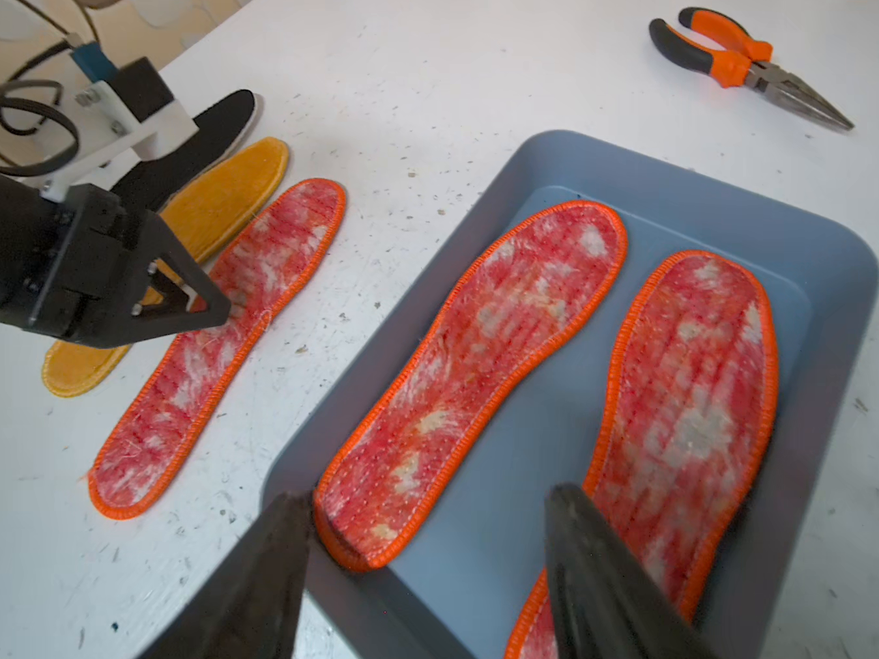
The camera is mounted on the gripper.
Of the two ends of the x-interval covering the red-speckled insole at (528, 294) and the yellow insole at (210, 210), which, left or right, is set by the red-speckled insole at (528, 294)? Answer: right
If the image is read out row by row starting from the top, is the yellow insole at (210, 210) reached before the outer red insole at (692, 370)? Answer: yes
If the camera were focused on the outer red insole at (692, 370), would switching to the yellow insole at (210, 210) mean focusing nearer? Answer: no
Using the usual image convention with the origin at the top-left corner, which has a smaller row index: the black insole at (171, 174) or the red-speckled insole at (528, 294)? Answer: the black insole
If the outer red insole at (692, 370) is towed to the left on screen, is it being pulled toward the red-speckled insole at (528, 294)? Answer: yes
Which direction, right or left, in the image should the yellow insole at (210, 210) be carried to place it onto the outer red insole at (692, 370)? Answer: right
